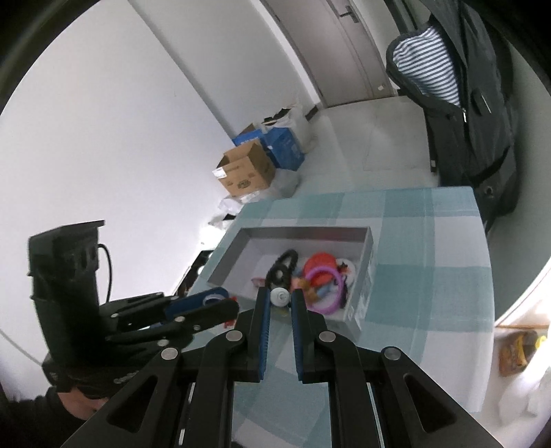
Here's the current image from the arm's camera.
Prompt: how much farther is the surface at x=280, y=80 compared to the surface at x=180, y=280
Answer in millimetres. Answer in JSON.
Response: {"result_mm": 520}

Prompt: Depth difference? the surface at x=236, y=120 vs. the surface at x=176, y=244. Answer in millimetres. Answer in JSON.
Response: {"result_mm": 249}

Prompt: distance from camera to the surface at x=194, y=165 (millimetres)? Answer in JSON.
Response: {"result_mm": 1062}

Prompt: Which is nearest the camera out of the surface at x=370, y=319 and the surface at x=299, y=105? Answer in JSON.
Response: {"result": "surface at x=370, y=319"}

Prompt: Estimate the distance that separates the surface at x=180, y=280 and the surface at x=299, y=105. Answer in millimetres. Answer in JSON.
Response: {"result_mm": 1414}

